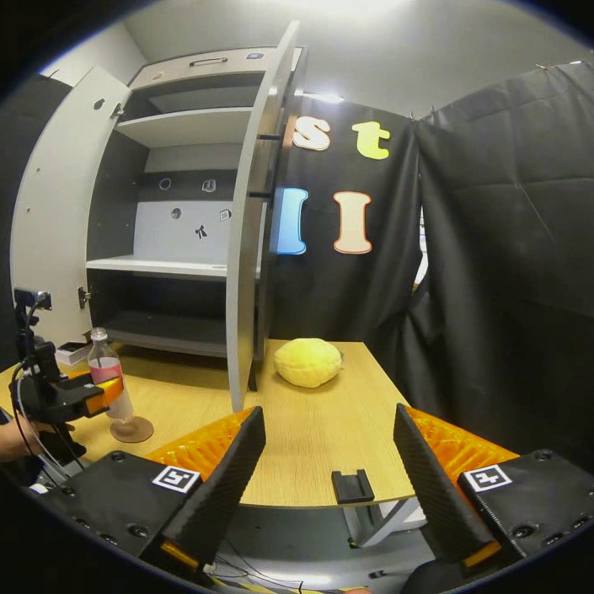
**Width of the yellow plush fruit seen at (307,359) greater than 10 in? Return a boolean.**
False

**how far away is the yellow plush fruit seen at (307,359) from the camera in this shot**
67.4 cm

